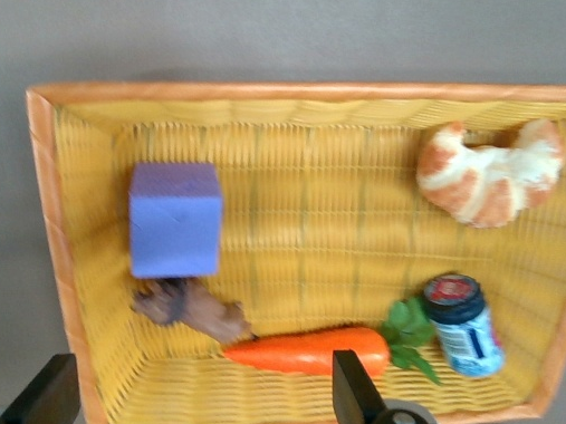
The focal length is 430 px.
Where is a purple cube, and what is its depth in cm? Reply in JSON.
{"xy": [174, 198], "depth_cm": 27.8}
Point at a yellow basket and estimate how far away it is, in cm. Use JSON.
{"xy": [331, 237], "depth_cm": 37.0}
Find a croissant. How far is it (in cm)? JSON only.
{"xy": [482, 184], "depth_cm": 31.5}
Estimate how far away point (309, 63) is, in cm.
32.5
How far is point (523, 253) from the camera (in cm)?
36.7
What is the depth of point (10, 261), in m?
0.358
